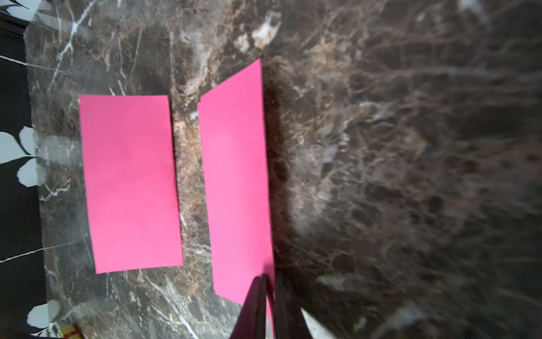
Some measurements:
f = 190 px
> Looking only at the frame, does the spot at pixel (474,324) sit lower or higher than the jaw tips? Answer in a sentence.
In the frame, the spot at pixel (474,324) appears lower than the jaw tips.
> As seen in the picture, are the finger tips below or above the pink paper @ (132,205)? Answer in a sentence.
The finger tips appear below the pink paper @ (132,205) in the picture.
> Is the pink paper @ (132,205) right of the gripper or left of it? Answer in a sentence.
To center on the pink paper @ (132,205), the arm must translate left.
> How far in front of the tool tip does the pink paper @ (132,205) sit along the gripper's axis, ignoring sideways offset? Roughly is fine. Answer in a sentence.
Depth-wise, along the approach, the pink paper @ (132,205) lies in front of the fingers by 5cm.
